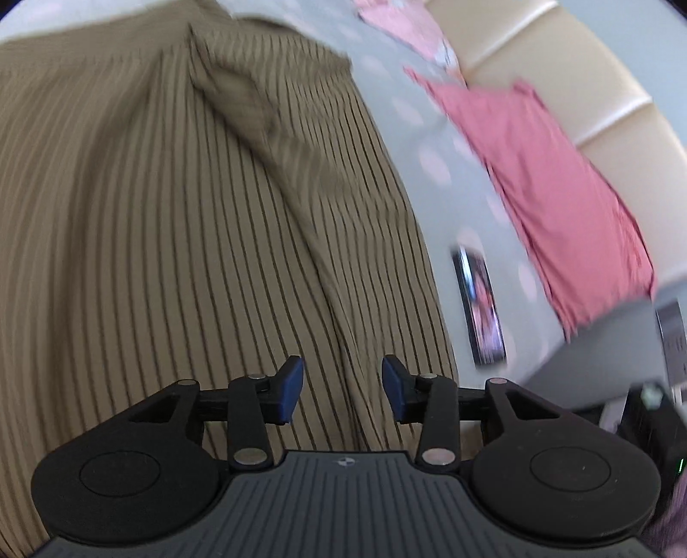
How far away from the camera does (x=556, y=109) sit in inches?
27.59

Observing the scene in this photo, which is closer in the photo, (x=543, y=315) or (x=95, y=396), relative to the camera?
(x=95, y=396)

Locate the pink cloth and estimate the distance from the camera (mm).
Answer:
(554,193), 563 mm

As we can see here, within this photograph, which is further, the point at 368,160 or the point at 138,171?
the point at 368,160

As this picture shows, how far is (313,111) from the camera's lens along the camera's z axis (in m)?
0.326

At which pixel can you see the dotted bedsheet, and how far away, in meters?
(446, 180), 0.475 meters

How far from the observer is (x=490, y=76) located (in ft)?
2.775

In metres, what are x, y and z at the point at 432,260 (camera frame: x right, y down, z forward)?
(0.103, -0.030, 0.366)

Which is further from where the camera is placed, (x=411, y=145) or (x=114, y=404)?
(x=411, y=145)

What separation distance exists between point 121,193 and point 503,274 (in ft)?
1.657

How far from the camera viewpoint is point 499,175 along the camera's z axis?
613 mm

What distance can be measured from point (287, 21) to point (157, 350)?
602 mm

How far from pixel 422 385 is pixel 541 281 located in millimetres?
590

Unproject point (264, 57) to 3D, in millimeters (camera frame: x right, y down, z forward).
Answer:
(-97, -277, 307)

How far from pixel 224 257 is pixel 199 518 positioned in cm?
19.4

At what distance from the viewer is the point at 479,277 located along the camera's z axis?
0.406m

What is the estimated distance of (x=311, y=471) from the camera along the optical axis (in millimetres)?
54

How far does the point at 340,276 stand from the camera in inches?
10.48

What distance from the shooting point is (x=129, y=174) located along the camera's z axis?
0.189 metres

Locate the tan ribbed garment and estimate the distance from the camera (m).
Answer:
(180, 240), 0.198 m
